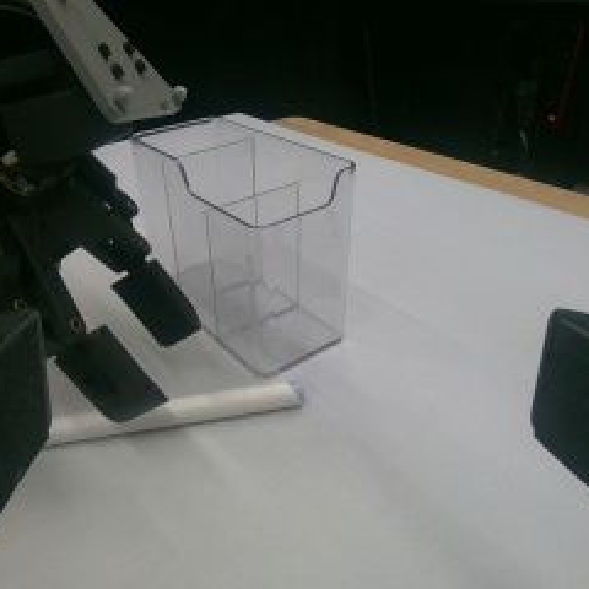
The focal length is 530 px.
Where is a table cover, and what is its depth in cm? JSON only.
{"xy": [450, 305], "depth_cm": 32.2}
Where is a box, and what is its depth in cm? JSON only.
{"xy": [254, 246], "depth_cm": 23.0}
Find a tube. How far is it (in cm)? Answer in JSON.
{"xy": [204, 408], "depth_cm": 24.6}
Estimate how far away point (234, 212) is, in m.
0.275
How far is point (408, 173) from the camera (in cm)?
51.0
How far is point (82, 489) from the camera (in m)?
0.221
